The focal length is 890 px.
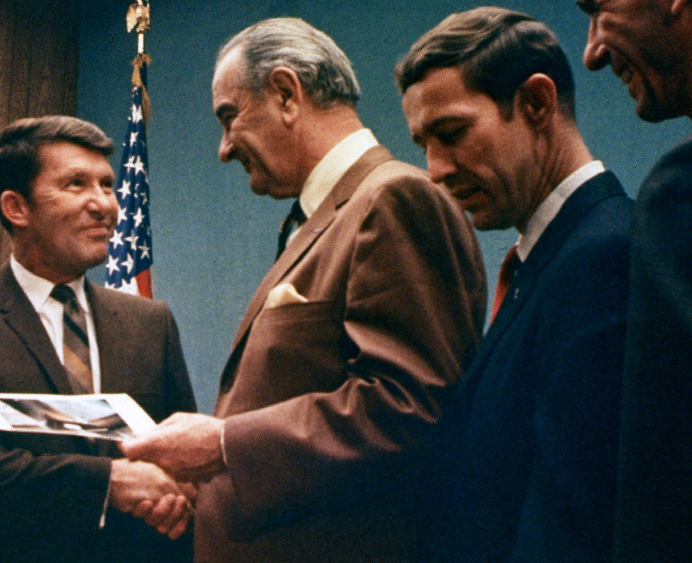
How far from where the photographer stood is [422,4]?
332 cm

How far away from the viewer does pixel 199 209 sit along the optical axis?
4.12 meters

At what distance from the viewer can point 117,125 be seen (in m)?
4.66

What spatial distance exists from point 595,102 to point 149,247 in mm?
1836

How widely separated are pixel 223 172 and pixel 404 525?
2.94 meters

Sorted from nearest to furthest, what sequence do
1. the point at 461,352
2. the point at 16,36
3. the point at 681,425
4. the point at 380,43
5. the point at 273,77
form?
1. the point at 681,425
2. the point at 461,352
3. the point at 273,77
4. the point at 380,43
5. the point at 16,36

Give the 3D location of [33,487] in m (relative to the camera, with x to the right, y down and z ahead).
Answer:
(-0.59, 0.39, 1.73)

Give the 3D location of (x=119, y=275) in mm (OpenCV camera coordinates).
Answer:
(-882, -25, 3543)

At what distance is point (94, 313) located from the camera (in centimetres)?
213

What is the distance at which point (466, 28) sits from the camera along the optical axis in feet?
4.42

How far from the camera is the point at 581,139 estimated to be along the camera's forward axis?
132cm

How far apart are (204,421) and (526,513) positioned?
53 centimetres

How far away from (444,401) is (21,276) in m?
1.26

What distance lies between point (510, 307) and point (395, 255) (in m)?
0.19

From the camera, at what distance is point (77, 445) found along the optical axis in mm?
1913

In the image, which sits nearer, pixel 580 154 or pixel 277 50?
pixel 580 154

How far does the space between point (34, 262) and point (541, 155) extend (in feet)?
4.42

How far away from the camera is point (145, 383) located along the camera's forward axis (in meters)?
2.07

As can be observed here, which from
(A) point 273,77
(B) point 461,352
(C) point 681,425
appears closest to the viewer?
(C) point 681,425

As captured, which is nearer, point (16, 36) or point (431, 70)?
point (431, 70)

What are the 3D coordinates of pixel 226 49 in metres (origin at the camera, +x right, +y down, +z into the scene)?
(-0.23, -0.45, 1.74)

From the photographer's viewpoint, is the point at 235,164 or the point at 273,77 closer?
the point at 273,77

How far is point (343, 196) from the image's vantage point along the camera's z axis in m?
1.47
